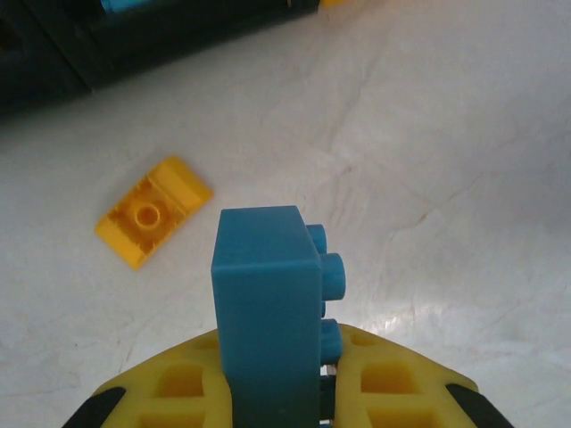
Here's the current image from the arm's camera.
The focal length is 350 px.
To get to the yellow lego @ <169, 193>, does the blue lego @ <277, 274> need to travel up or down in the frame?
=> Up
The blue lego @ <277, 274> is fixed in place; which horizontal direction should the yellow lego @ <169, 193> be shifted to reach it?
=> Right
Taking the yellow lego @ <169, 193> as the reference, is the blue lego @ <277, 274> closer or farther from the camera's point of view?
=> Closer
